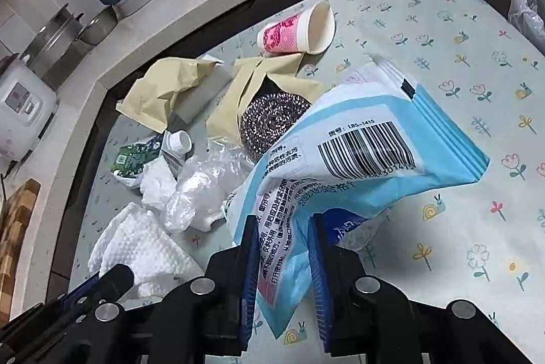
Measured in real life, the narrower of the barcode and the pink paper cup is the barcode.
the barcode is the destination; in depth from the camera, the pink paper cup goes closer
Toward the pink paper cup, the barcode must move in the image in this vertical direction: up.
